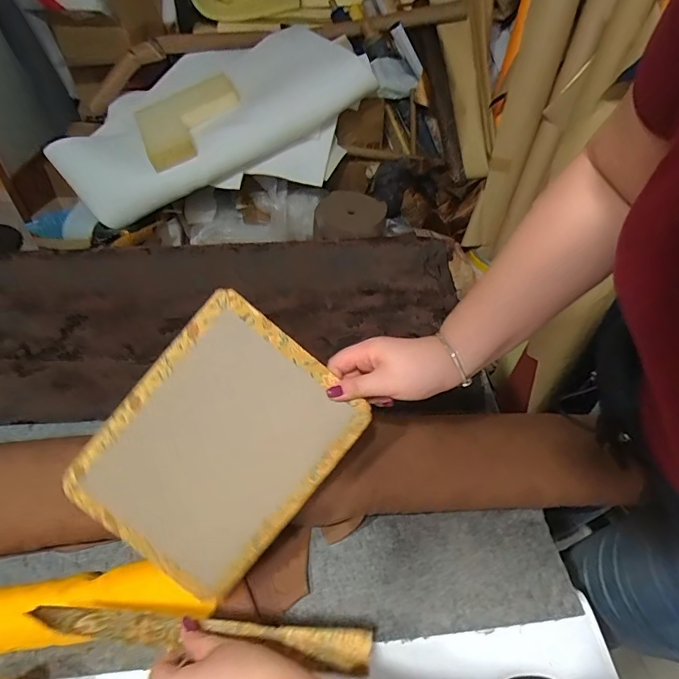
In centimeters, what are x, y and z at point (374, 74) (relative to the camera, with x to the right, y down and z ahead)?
(12.1, -92.3, 150.8)

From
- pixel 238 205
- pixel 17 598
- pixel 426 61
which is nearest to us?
pixel 17 598

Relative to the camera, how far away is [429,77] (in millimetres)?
1485

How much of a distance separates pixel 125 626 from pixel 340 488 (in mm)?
248

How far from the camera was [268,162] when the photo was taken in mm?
1482

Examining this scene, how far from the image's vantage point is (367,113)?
153.0 cm

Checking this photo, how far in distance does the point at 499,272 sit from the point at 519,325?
56 millimetres

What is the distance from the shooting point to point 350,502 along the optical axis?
0.533m

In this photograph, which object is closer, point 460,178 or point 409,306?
point 409,306

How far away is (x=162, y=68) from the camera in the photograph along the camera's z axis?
1.382 metres

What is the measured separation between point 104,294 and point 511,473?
74.3cm

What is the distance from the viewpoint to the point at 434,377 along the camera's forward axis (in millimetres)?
434

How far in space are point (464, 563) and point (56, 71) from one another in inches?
80.24

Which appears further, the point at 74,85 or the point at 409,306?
the point at 74,85

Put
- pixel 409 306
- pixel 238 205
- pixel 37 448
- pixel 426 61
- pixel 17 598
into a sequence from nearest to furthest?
1. pixel 17 598
2. pixel 37 448
3. pixel 409 306
4. pixel 426 61
5. pixel 238 205

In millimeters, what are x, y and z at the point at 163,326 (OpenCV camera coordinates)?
(-326, -24, 804)

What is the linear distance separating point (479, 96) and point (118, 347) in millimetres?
1567

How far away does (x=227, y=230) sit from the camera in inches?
70.77

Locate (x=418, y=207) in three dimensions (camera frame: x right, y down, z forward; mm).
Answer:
(306, -513, 1685)

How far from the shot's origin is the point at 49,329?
77.7 cm

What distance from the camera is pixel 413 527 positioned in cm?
58.9

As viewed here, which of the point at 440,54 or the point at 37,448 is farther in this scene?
the point at 440,54

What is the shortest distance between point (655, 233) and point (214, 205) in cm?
168.3
